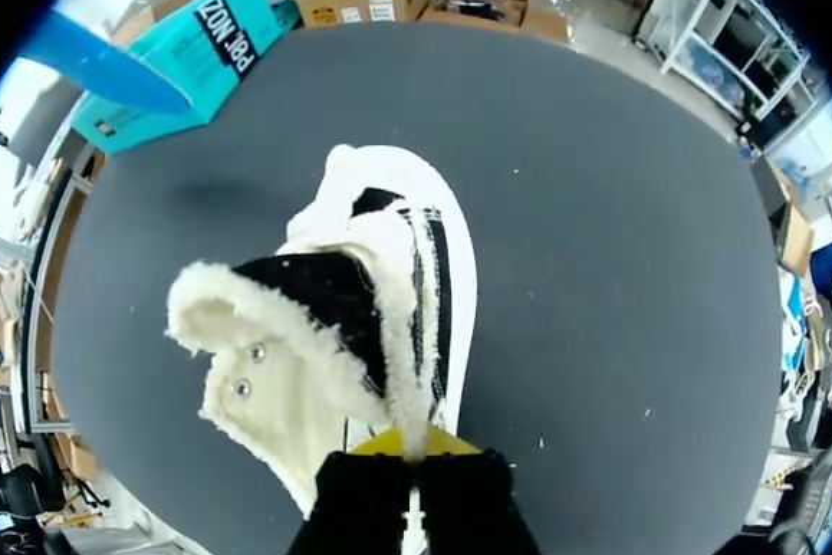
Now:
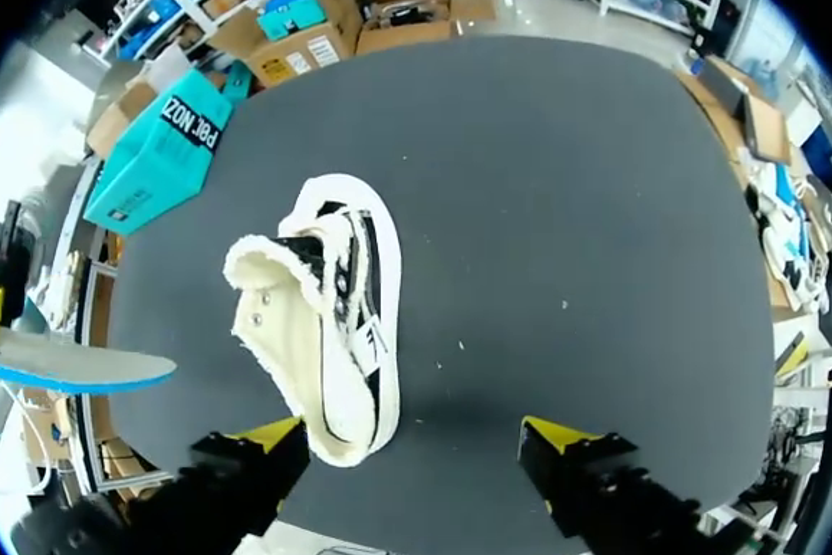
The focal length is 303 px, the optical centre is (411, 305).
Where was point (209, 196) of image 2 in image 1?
[220, 130]
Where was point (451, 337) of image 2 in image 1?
[530, 432]
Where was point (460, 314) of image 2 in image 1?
[547, 406]
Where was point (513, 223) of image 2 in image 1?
[622, 307]
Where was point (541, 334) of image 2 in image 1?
[616, 441]
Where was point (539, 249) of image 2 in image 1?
[639, 346]
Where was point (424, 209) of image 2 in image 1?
[531, 253]
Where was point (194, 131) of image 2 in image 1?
[227, 45]
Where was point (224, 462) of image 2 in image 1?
on the gripper
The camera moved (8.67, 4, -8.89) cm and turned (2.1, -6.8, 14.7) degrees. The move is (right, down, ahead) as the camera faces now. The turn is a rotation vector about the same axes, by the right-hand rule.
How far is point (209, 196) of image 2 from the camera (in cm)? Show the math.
Match in image 1: (220, 130)
Lens distortion: too large to triangulate
Depth by eye ≈ 38.4 cm
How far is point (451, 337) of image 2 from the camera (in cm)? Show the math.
Match in image 1: (530, 432)
Lens distortion: too large to triangulate
Depth by eye ≈ 25.6 cm
